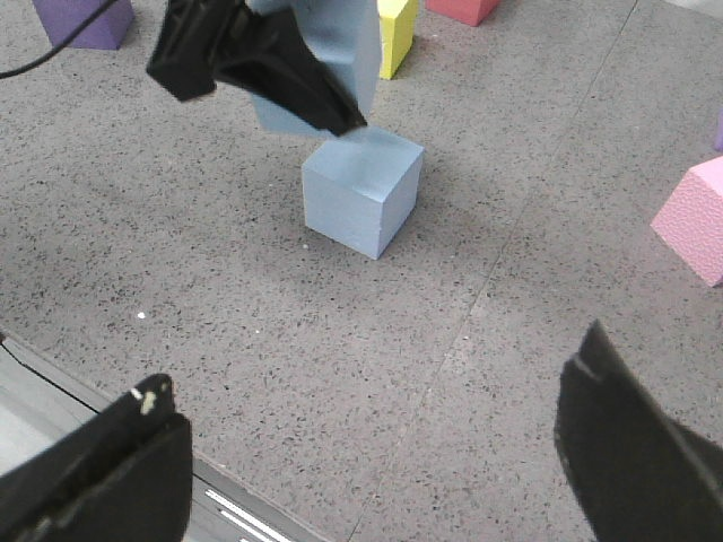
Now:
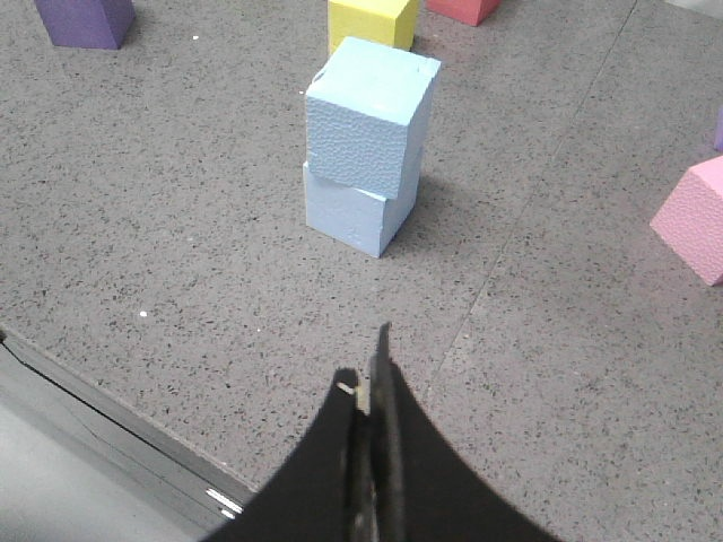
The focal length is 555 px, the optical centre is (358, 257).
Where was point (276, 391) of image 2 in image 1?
[274, 392]
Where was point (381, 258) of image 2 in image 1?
[380, 258]
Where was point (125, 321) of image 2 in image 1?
[124, 322]
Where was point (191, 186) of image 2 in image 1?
[190, 187]
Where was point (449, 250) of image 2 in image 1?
[448, 250]
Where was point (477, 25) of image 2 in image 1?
[477, 25]
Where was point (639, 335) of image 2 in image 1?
[640, 337]
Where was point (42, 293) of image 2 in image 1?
[40, 294]
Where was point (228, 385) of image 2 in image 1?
[227, 387]
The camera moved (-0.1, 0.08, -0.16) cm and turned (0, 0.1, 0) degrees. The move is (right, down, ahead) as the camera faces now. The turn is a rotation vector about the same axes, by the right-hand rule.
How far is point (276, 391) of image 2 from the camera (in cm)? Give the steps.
Same point in image 1: (274, 392)
Lens distortion: small
Corrected for the turn = (274, 392) rotated by (0, -0.1, 0) degrees = (273, 392)
Disparity in x = 273 - 276 = -3 px, too small to triangulate
Depth: about 32.5 cm
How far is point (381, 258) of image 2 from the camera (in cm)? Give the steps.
Same point in image 1: (380, 258)
Lens distortion: small
Corrected for the turn = (380, 258) rotated by (0, -0.1, 0) degrees = (379, 258)
Disparity in x = 379 - 381 = -2 px, too small to triangulate
Depth: about 38.5 cm
